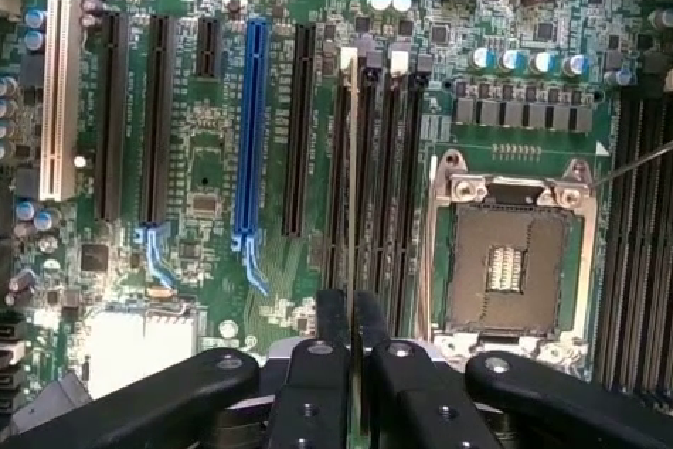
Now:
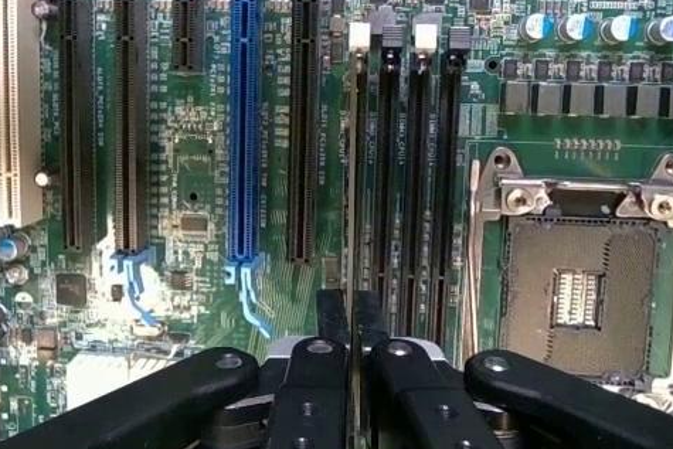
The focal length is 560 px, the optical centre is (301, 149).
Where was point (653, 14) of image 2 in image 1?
[566, 53]
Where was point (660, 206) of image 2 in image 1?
[568, 197]
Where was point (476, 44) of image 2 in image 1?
[436, 68]
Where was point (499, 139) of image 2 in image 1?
[450, 143]
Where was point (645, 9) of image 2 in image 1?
[560, 48]
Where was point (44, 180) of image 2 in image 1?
[82, 162]
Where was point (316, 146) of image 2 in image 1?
[308, 143]
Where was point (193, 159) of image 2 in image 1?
[206, 150]
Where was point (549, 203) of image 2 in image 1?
[486, 193]
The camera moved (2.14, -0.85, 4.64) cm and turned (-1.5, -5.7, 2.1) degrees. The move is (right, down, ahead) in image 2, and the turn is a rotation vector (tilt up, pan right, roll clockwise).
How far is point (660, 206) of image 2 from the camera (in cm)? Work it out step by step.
In image 1: (568, 197)
Lens distortion: small
Without the rotation = (568, 197) rotated by (1.5, 5.7, -2.1) degrees = (641, 173)
Parallax in y = 173 - 206 = -33 px
Pixels from centre = 173 - 149 = 24 px
Depth = (focal length * move down - pixels from centre * move ahead) / parallax = (560 * (-0.85) - 24 * 4.64) / (-33) = (-476 - 111.36) / (-33) = -587.36 / (-33) = 17.8 cm
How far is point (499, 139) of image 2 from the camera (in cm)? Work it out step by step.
In image 1: (450, 143)
Lens distortion: small
Without the rotation = (450, 143) rotated by (1.5, 5.7, -2.1) degrees = (511, 121)
Parallax in y = 121 - 139 = -18 px
Pixels from centre = 121 - 149 = -28 px
Depth = (focal length * move down - pixels from centre * move ahead) / parallax = (560 * (-0.85) - (-28) * 4.64) / (-18) = (-476 - (-129.92)) / (-18) = -346.08 / (-18) = 19.2 cm
